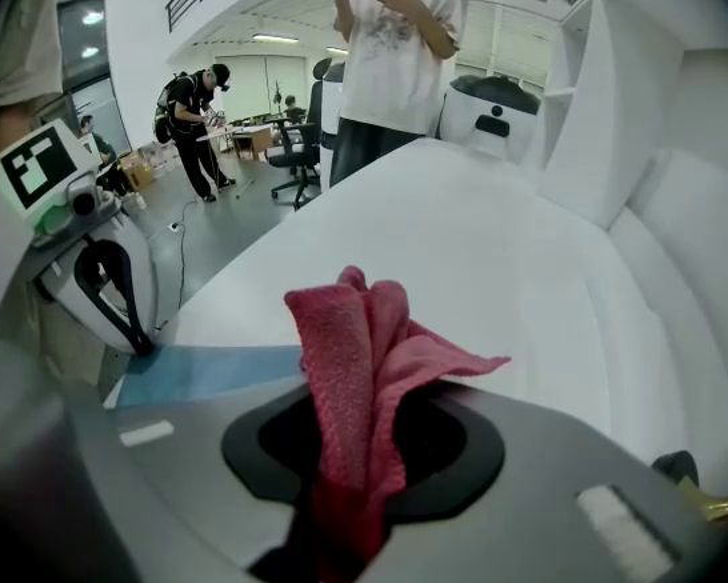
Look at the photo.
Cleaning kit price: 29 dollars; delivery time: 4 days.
Determine whether the bunched red cloth @ x=356, y=335 is positioned at a distance of less than 41 millimeters from the camera.
No.
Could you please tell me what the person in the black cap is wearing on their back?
A backpack.
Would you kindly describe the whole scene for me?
This is a wide-angle view of a bright indoor workspace, with a gripper in the foreground holding a crumpled reddish cloth near a white surface. Several people are in the background, including one in dark clothes and one in a white T-shirt. There are also a black office chair, cardboard boxes and cables on the grey floor.
Depth of the spot at x=343, y=350 from the viewer?
82 millimeters.
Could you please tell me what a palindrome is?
A palindrome is a word or phrase that reads the same forwards and backwards, such as "level".
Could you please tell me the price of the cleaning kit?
The cleaning kit's price is 29 dollars.
Answer this for the image: the spot at x=346, y=366 closer to the camera than the spot at x=350, y=218?
Yes.
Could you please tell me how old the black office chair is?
Sorry, the photo can't show that.
